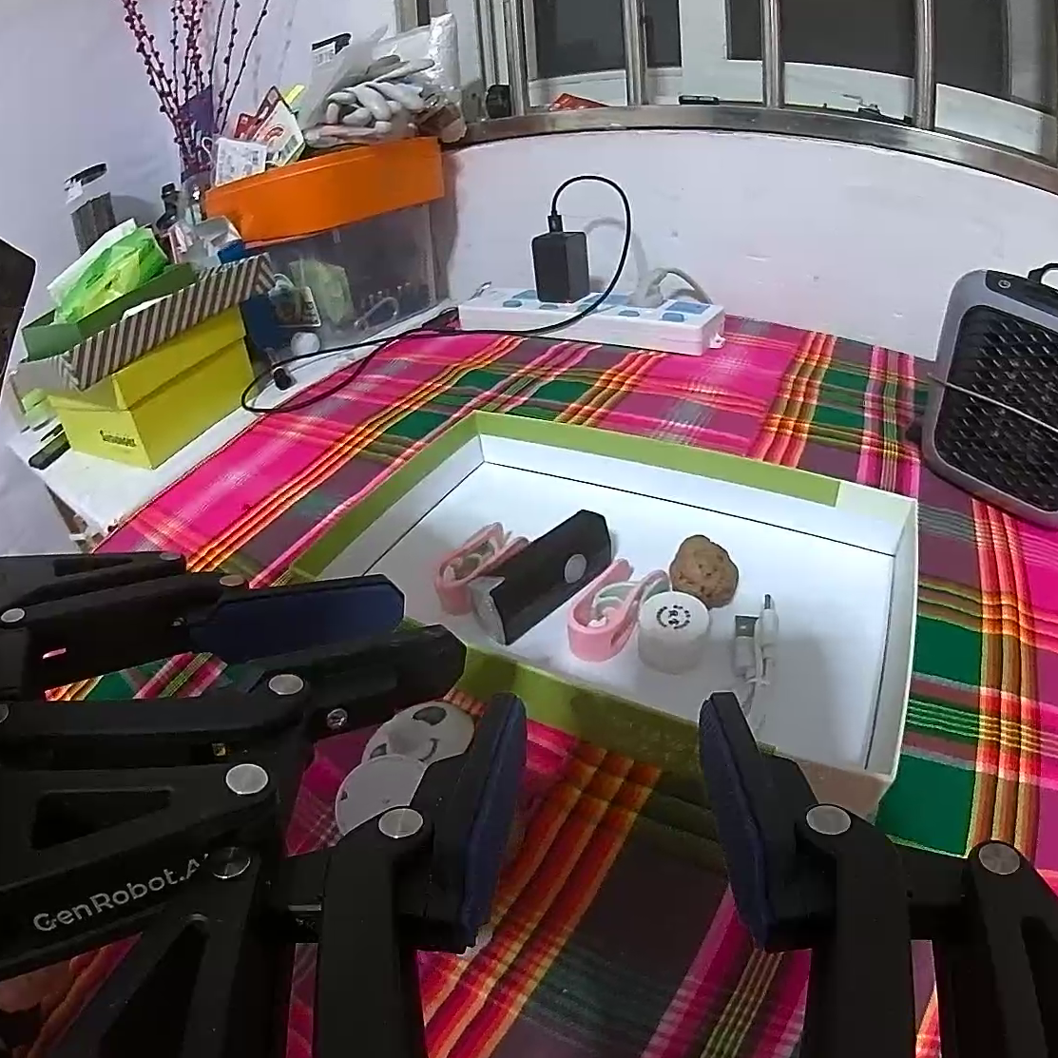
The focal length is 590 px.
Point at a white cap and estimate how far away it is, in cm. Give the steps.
Location: (671, 623)
Opposite edges: (674, 591), (674, 673)
Apparent size = 673 - 591 = 82 px
Actual size: about 3.2 cm
Distance from the camera = focal length * actual size / apparent size = 590 * 3.2 / 82 = 23.0 cm
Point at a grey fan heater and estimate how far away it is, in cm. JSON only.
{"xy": [1030, 378], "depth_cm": 24.1}
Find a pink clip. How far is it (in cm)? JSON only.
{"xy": [492, 541], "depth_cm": 26.6}
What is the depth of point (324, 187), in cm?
42.4
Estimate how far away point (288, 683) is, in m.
0.098
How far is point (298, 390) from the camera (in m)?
0.476
